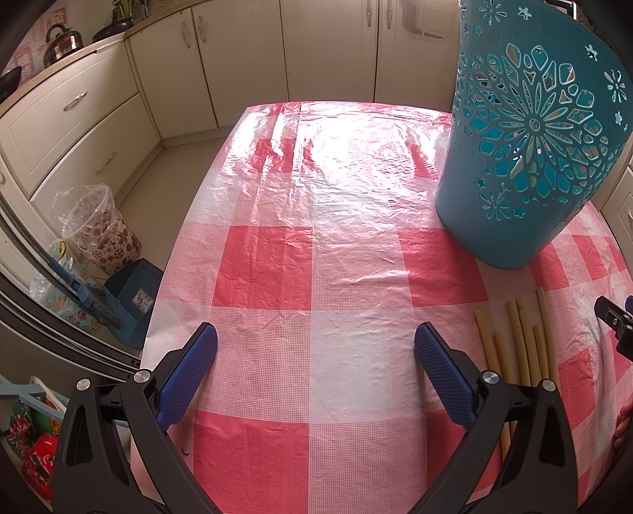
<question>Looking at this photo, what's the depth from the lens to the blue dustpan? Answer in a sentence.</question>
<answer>The distance between the lens and the blue dustpan is 58.0 centimeters.</answer>
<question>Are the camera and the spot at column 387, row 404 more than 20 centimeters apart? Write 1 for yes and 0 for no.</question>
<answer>0</answer>
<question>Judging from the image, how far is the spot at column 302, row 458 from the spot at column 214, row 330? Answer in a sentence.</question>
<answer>A string stretched from the spot at column 302, row 458 to the spot at column 214, row 330 would measure 7.5 centimeters.</answer>
